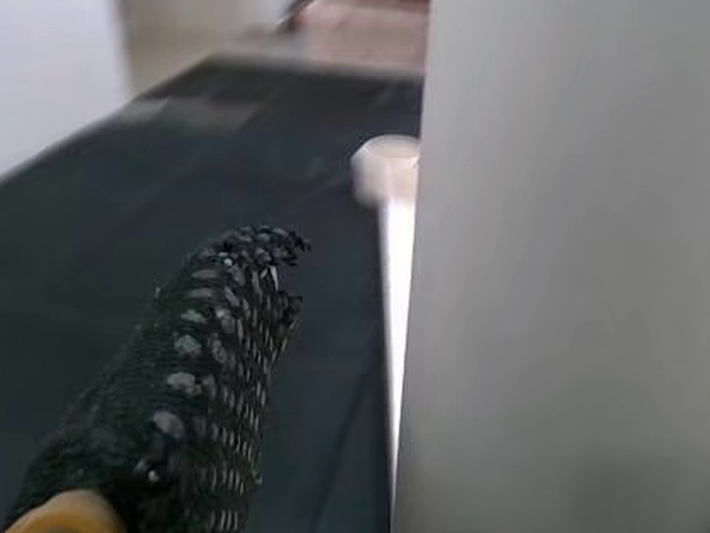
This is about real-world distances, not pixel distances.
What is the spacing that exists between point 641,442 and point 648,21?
0.109 feet

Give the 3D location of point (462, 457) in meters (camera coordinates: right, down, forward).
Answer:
(0.010, 0.017, 0.062)

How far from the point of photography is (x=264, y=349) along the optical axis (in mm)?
80

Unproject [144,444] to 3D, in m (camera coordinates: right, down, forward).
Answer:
(-0.018, 0.015, 0.061)

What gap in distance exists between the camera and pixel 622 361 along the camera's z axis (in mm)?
50

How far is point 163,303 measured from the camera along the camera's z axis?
76 mm

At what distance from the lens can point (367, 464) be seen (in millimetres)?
361

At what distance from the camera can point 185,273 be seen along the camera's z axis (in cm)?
8.2

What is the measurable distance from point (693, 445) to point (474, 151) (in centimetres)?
2.9

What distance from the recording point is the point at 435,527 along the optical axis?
66mm

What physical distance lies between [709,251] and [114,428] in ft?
0.163

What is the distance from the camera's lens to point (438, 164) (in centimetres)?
5.7

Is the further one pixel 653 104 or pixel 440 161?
pixel 440 161

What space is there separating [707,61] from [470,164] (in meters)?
0.021

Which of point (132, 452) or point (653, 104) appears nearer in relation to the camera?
point (653, 104)

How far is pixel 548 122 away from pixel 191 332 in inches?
1.70

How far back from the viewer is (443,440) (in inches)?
2.50

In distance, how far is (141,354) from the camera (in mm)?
68

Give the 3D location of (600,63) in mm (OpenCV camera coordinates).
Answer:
(14, -11, 37)

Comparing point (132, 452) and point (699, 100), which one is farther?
point (132, 452)
